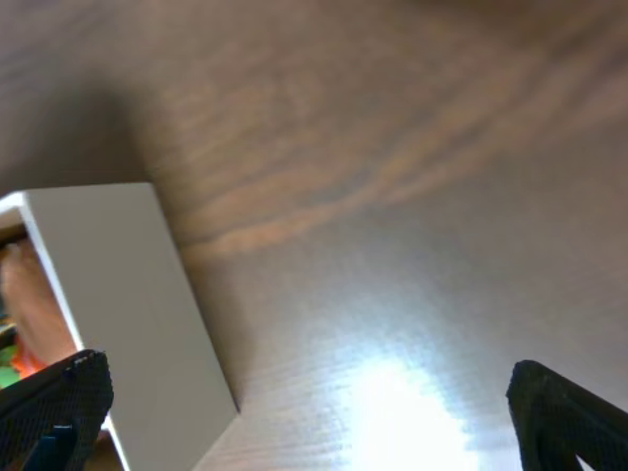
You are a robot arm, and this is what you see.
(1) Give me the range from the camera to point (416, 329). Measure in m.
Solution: 0.268m
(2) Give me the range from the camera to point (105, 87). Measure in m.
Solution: 0.309m
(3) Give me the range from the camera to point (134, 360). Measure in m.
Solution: 0.245m
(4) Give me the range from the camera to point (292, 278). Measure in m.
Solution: 0.288m
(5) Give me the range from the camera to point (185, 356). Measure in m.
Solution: 0.286m
